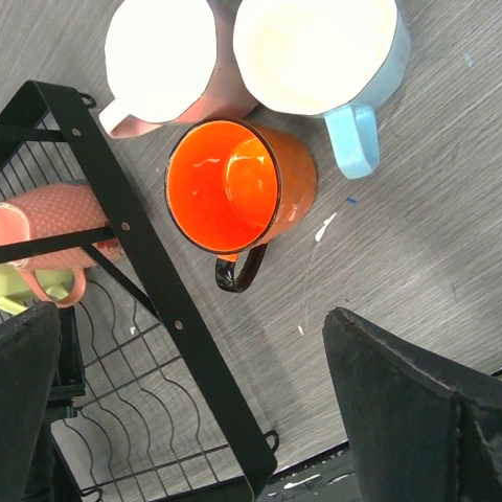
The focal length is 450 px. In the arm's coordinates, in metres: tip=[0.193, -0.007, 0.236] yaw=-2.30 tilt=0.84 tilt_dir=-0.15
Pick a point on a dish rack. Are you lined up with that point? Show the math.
Dish rack: pixel (160, 438)
Where the gripper would land if lowered vertically: (353, 229)
Gap right in the picture ≈ -0.176 m
Gap up in the picture ≈ -0.228 m
Picture right, in the arm's axes = (cos(yaw), sin(yaw)) = (cos(-2.30), sin(-2.30)) = (-0.666, -0.746)
Picture up, in the arm's axes = (-sin(yaw), cos(yaw)) = (0.746, -0.666)
Move = gap right × picture right + gap up × picture up = -0.176 × (-0.666, -0.746) + (-0.228) × (0.746, -0.666) = (-0.053, 0.283) m
Target = tip + move = (0.193, -0.007) + (-0.053, 0.283) = (0.140, 0.276) m
Length of the move = √((-0.053)² + 0.283²) = 0.288 m
Lined up (within 0.02 m)? 0.288 ≥ 0.02, so no
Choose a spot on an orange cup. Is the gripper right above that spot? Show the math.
Orange cup: pixel (240, 175)
Where the gripper would land if lowered vertically: (353, 229)
Gap right in the picture ≈ -0.091 m
Gap up in the picture ≈ 0.040 m
Picture right, in the arm's axes = (cos(yaw), sin(yaw)) = (cos(-2.30), sin(-2.30)) = (-0.666, -0.746)
Picture up, in the arm's axes = (-sin(yaw), cos(yaw)) = (0.746, -0.666)
Move = gap right × picture right + gap up × picture up = -0.091 × (-0.666, -0.746) + 0.040 × (0.746, -0.666) = (0.090, 0.041) m
Target = tip + move = (0.193, -0.007) + (0.090, 0.041) = (0.283, 0.034) m
Length of the move = √(0.090² + 0.041²) = 0.099 m
Lined up (within 0.02 m)? 0.099 ≥ 0.02, so no
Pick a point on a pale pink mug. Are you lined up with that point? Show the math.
Pale pink mug: pixel (59, 209)
Where the gripper would land if lowered vertically: (353, 229)
Gap right in the picture ≈ -0.201 m
Gap up in the picture ≈ 0.013 m
Picture right, in the arm's axes = (cos(yaw), sin(yaw)) = (cos(-2.30), sin(-2.30)) = (-0.666, -0.746)
Picture up, in the arm's axes = (-sin(yaw), cos(yaw)) = (0.746, -0.666)
Move = gap right × picture right + gap up × picture up = -0.201 × (-0.666, -0.746) + 0.013 × (0.746, -0.666) = (0.144, 0.141) m
Target = tip + move = (0.193, -0.007) + (0.144, 0.141) = (0.337, 0.134) m
Length of the move = √(0.144² + 0.141²) = 0.202 m
Lined up (within 0.02 m)? 0.202 ≥ 0.02, so no
